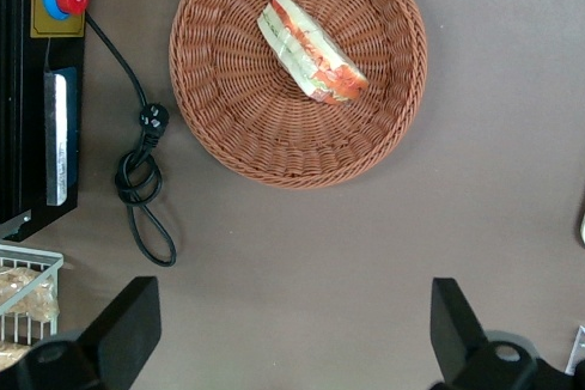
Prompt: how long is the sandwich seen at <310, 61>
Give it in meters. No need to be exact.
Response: The span of the sandwich seen at <310, 61> along its longest direction is 0.14 metres.

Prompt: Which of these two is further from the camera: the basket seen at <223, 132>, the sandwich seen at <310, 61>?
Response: Measured from the camera, the farther of the basket seen at <223, 132> and the sandwich seen at <310, 61> is the basket.

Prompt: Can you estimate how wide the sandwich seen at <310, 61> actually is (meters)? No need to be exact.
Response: The span of the sandwich seen at <310, 61> from edge to edge is 0.05 metres.

